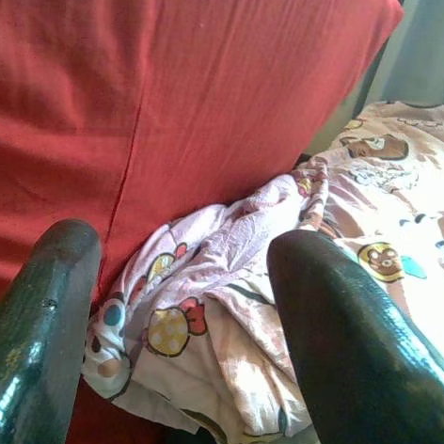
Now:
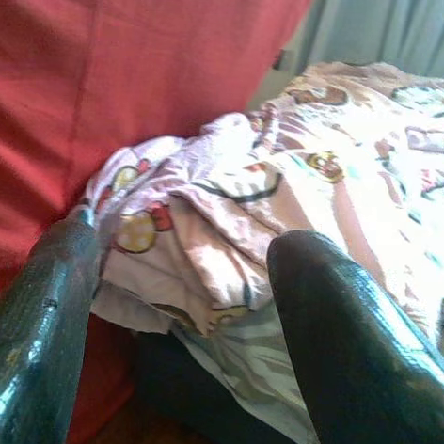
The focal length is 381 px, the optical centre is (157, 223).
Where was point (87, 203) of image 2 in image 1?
[121, 298]
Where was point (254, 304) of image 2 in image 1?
[290, 431]
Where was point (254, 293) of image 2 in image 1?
[291, 420]
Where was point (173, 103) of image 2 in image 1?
[216, 180]
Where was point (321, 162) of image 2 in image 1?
[374, 255]
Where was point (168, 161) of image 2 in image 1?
[207, 245]
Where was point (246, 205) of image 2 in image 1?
hidden
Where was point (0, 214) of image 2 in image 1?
hidden
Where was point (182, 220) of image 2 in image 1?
[216, 325]
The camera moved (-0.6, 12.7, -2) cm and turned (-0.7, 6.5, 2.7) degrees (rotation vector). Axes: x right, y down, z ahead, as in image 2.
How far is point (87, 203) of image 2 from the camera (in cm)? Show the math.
Match in image 1: (121, 298)
Lens distortion: small
Without the rotation = (121, 298) rotated by (0.7, -6.5, -2.7) degrees = (80, 297)
Parallax in y = 297 - 203 = 94 px
Pixels from centre = 297 - 223 = 74 px
Depth = (focal length * move down - pixels from centre * move ahead) / parallax = (381 * 12.7 - 74 * (-2)) / 94 = (4838.7 - (-148)) / 94 = 4986.7 / 94 = 53.0 cm
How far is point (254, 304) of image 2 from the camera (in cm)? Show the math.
Match in image 1: (290, 431)
Lens distortion: small
Without the rotation = (290, 431) rotated by (0.7, -6.5, -2.7) degrees = (252, 413)
Parallax in y = 413 - 304 = 109 px
Pixels from centre = 413 - 223 = 190 px
Depth = (focal length * move down - pixels from centre * move ahead) / parallax = (381 * 12.7 - 190 * (-2)) / 109 = (4838.7 - (-380)) / 109 = 5218.7 / 109 = 47.9 cm
